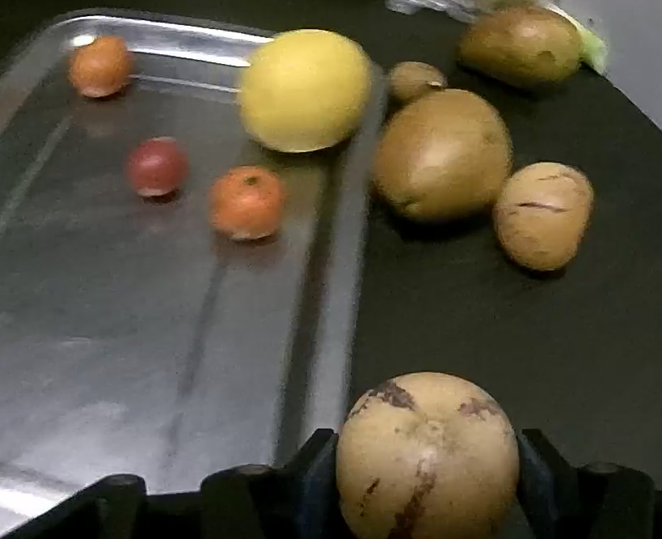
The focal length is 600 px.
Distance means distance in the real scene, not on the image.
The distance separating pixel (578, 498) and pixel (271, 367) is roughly 130 mm.
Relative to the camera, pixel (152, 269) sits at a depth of 231 mm.
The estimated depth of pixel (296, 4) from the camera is 375 mm.
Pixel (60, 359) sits 201 mm from the camera.
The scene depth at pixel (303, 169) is 274 mm.
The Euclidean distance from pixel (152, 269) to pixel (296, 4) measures 232 mm.
